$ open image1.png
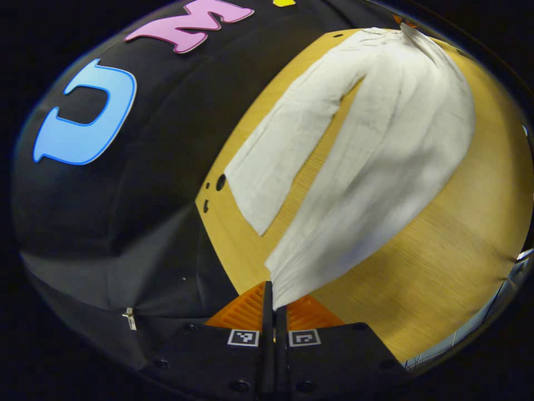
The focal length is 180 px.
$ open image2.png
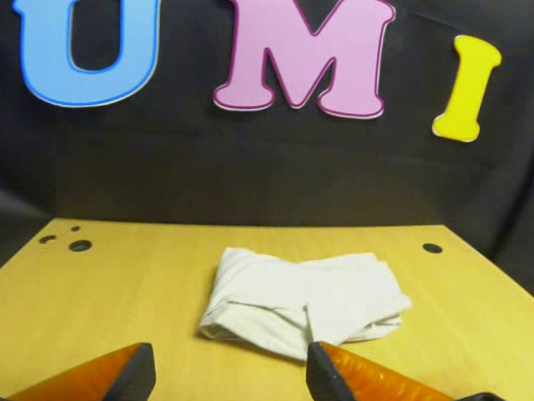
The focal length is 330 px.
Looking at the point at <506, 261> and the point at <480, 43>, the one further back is the point at <506, 261>.
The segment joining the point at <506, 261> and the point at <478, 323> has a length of 491 millimeters.
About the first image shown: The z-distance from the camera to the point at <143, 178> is 418 millimeters.
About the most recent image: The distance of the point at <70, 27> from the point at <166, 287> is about 586 millimeters.
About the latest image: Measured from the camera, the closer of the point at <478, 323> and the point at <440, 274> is the point at <478, 323>.
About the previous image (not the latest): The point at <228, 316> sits 80 millimeters from the camera.
